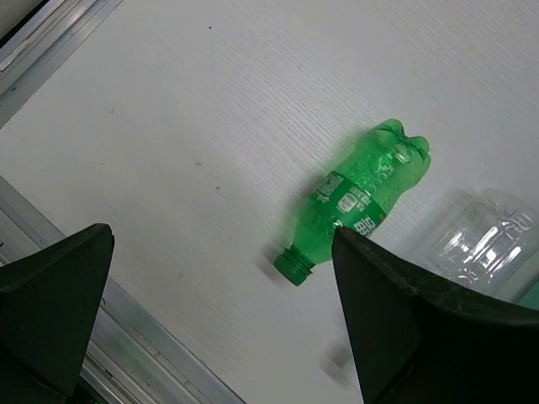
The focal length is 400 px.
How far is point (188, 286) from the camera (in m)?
0.370
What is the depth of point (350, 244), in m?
0.128
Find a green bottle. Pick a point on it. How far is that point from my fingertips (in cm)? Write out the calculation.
Where the fingertips would meet: pixel (219, 234), depth ≈ 14.9 cm
Green bottle: pixel (356, 196), depth ≈ 31.5 cm
Forward = object depth − fingertip depth = 31.5 − 14.9 = 16.6 cm
Right of the fingertips ≈ 10.2 cm
Down from the fingertips ≈ -1.1 cm
Distance = √(forward² + right² + down²) = √(16.6² + 10.2² + (-1.1)²) = 19.5 cm
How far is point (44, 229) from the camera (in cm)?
36.8
